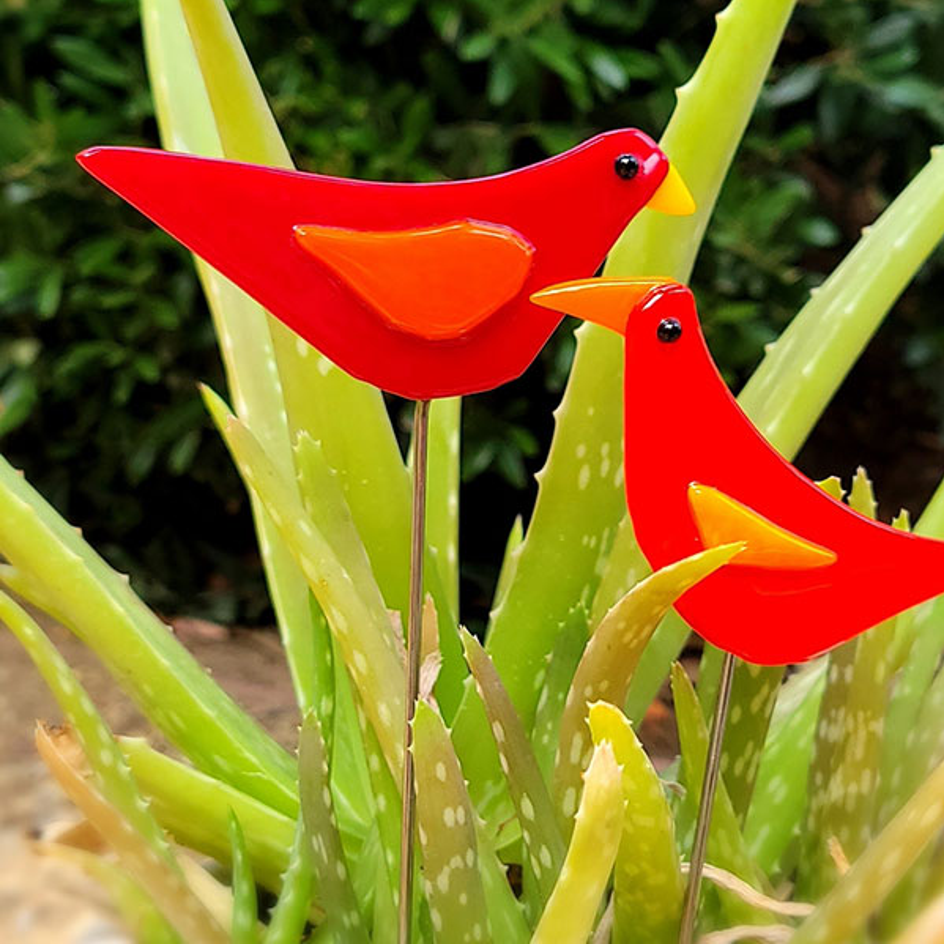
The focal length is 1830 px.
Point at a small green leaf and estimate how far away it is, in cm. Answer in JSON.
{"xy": [618, 661], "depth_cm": 35.4}
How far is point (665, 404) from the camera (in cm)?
32.8
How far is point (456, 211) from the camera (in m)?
0.328
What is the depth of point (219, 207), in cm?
33.0
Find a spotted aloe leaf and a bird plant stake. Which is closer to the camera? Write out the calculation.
Spotted aloe leaf: pixel (297, 363), depth ≈ 40.7 cm
Bird plant stake: pixel (405, 287), depth ≈ 32.7 cm
Compare the depths: 32.7 < 40.7
Answer: bird plant stake
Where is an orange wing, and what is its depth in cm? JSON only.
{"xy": [427, 273], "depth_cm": 32.6}
